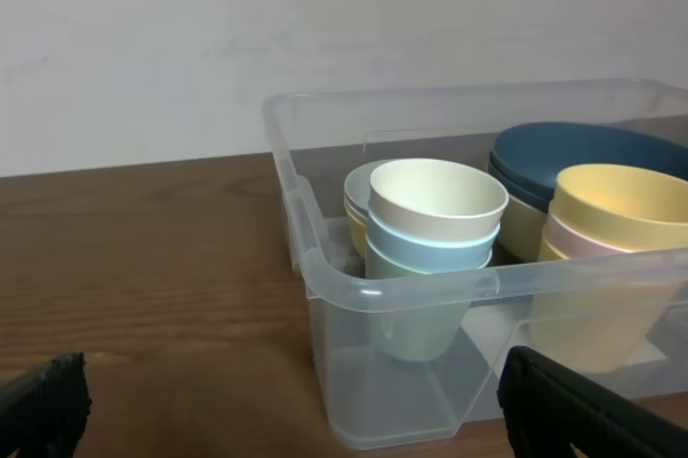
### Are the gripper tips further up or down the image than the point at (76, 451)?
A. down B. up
B

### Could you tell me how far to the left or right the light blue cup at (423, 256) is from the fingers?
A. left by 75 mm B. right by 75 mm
B

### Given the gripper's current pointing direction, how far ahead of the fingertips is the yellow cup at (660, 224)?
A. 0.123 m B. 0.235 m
A

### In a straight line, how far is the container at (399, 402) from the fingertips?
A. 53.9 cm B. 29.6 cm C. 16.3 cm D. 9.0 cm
C

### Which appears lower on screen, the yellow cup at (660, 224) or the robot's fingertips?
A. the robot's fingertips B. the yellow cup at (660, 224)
A

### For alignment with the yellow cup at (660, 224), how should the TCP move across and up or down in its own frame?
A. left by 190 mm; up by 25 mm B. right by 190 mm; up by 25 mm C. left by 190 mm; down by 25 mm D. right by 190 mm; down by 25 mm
D

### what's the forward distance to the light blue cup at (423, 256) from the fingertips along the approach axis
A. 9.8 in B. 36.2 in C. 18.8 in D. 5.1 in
D

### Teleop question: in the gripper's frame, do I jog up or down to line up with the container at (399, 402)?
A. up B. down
B

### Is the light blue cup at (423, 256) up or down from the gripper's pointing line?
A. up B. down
B

